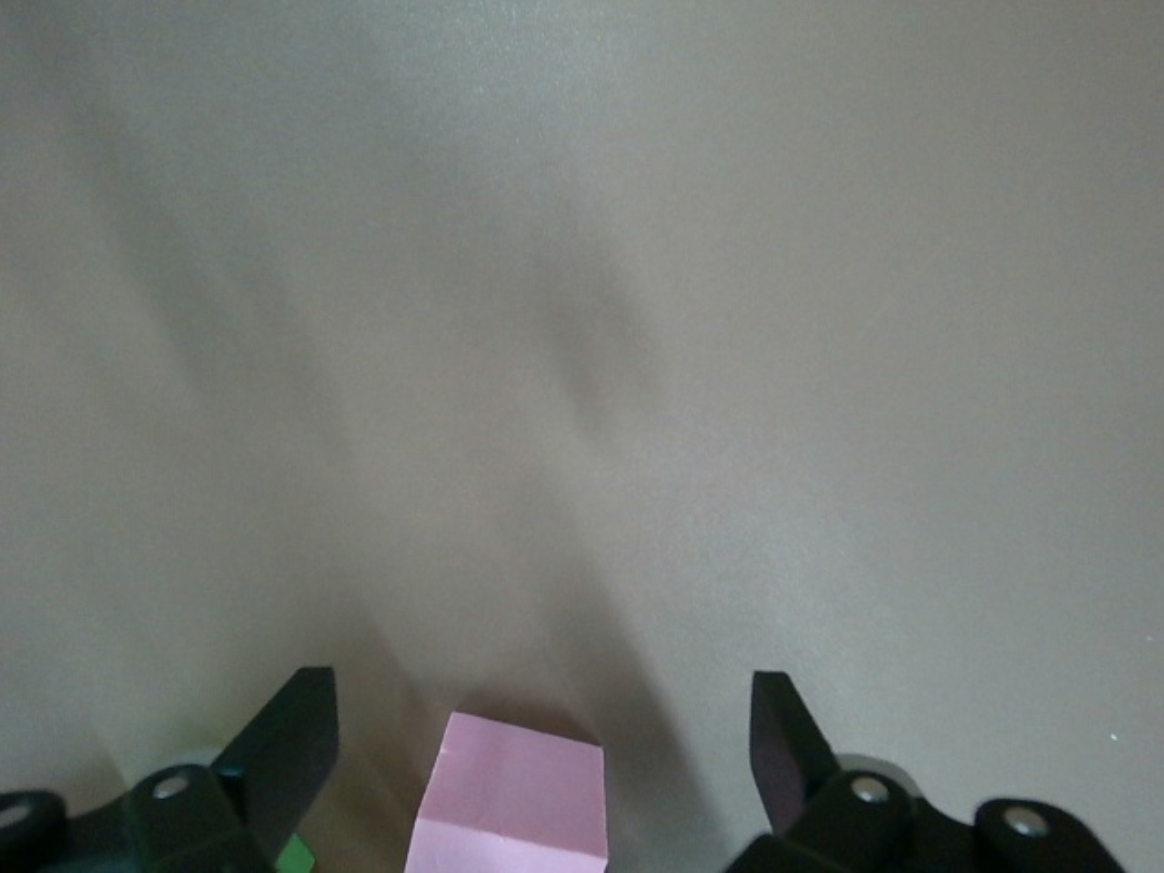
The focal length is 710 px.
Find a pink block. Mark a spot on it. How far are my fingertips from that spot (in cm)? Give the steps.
Where the fingertips would meet: at (543, 710), depth ≈ 16.4 cm
Pink block: at (515, 799), depth ≈ 23.8 cm
Forward = object depth - fingertip depth = 23.8 - 16.4 = 7.4 cm
Right of the fingertips ≈ -1.4 cm
Down from the fingertips ≈ 5.8 cm
Total distance = sqrt(forward^2 + right^2 + down^2) = sqrt(7.4^2 + (-1.4)^2 + 5.8^2) = 9.5 cm
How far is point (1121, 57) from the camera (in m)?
0.232
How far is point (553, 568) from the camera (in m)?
0.265
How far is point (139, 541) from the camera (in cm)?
26.2
